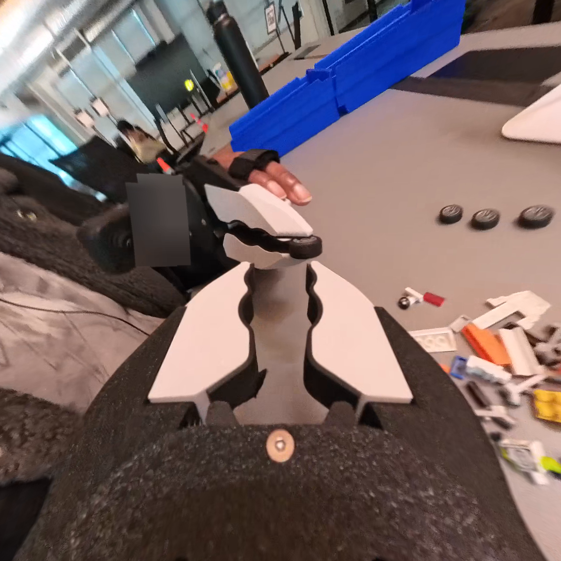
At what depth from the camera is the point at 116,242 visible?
180mm

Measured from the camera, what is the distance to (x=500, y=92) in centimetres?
35.4

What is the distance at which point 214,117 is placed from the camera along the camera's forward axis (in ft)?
4.677

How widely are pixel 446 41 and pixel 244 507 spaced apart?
0.832m

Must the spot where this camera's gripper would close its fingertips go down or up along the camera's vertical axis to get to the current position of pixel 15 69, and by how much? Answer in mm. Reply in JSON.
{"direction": "up", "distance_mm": 3355}

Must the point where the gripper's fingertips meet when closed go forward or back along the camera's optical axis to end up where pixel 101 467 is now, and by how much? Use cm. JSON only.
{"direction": "back", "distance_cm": 9.5}

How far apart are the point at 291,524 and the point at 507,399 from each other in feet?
0.610

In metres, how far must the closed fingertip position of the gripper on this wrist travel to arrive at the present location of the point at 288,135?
0.583

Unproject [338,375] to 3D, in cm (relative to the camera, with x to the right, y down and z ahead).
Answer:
(1.7, 2.7, 6.8)

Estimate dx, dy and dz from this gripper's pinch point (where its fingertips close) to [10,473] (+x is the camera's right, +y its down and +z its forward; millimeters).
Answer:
(-155, 119, -9)

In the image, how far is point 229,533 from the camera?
0.127ft

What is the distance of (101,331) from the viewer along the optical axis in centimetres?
23.8

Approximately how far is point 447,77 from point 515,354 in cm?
56.8

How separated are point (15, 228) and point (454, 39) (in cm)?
85.4

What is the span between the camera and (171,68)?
14.417 feet

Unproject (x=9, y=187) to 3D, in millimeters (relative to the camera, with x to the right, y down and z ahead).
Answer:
(-282, -96, 244)

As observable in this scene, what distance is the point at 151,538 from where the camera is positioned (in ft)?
0.126

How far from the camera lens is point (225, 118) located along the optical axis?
1.182 m

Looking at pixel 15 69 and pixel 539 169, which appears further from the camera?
pixel 15 69

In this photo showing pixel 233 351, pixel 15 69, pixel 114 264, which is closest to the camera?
pixel 233 351

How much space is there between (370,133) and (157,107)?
567.7 centimetres

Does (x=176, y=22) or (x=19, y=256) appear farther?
(x=176, y=22)

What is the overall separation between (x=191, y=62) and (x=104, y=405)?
6.300 m

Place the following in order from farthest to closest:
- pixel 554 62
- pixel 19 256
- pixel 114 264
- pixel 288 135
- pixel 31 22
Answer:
pixel 31 22, pixel 288 135, pixel 554 62, pixel 19 256, pixel 114 264

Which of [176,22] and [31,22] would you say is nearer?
[31,22]

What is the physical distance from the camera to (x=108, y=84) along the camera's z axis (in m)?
4.666

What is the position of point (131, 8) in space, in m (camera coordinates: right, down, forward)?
(-2.758, -5.048, 4.370)
